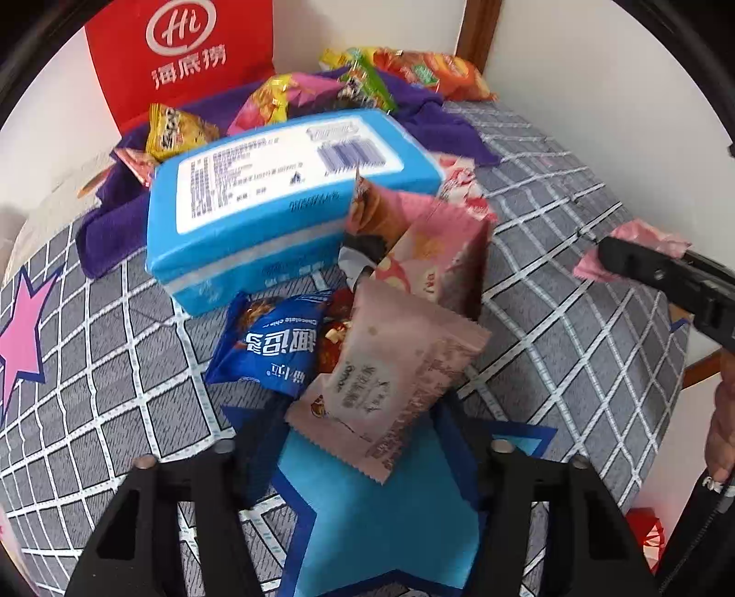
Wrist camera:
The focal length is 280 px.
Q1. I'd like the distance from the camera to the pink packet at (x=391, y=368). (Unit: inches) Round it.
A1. Roughly 4 in

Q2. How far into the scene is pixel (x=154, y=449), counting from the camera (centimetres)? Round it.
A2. Roughly 11 cm

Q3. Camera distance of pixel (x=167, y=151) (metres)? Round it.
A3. Roughly 0.18 m

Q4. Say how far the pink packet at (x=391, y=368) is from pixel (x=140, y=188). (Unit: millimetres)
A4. Roughly 272 mm

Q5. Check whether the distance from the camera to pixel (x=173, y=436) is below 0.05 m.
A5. No

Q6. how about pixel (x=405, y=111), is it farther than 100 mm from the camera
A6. Yes

